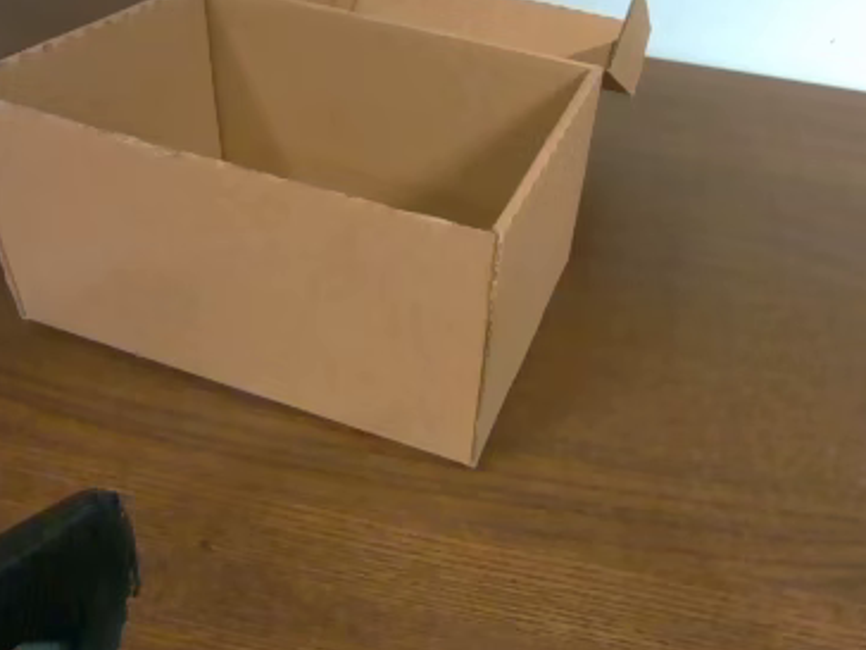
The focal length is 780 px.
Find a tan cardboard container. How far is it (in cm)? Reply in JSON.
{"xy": [191, 184], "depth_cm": 23.6}
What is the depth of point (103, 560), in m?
0.089
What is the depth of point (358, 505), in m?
0.257
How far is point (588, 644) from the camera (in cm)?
22.8
